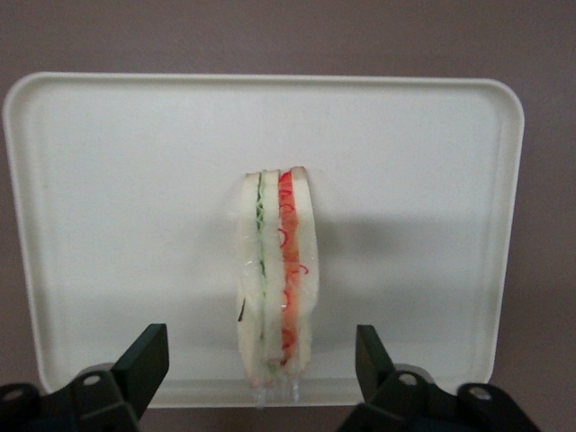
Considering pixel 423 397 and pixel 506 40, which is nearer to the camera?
pixel 423 397

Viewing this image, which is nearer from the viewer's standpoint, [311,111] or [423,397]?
[423,397]

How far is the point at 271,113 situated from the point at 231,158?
0.147ft

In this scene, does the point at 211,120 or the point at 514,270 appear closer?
the point at 211,120

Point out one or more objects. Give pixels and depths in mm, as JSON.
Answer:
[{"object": "sandwich", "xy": [274, 274], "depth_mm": 204}]

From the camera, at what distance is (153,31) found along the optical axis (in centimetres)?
24.8

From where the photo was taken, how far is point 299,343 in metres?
0.20

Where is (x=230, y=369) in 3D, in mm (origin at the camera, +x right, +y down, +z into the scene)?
(-51, 127, 297)

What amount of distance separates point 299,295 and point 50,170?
0.21 meters

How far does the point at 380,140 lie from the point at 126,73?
19.4 cm

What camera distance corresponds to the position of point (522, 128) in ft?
0.85

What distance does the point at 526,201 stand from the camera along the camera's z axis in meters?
0.28

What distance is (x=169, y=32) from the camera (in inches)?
9.79

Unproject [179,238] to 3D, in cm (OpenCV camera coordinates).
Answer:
(-8.7, 1.4, 27.5)

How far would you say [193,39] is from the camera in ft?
0.82

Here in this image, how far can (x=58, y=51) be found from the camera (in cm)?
24.9

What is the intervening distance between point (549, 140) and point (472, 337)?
17.1 cm

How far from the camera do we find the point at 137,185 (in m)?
0.27
